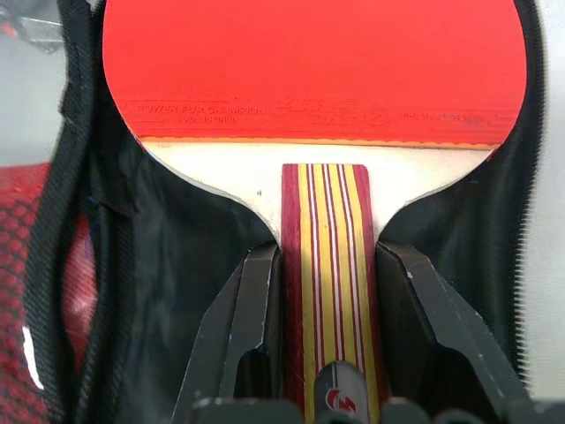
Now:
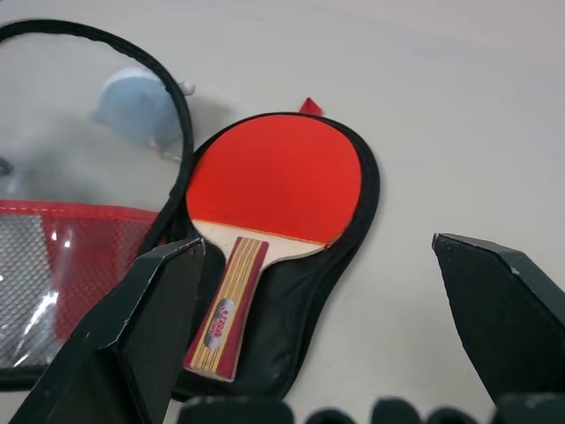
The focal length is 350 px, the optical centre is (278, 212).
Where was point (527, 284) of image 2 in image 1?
on the gripper
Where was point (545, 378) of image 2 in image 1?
on the gripper
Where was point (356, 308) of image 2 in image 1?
out of view
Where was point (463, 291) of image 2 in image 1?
on the gripper
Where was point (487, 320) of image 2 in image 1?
on the gripper
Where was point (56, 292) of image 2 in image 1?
out of view
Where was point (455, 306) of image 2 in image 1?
on the gripper
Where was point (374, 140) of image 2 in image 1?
out of view
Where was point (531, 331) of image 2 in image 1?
on the gripper
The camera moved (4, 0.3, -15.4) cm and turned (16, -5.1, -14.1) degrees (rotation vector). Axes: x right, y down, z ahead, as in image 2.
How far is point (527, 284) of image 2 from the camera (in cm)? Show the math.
In image 1: it moves with the camera, so can't triangulate
Estimated depth: about 6.6 cm
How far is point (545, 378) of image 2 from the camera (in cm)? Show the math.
In image 1: it moves with the camera, so can't triangulate
Estimated depth: about 6.3 cm
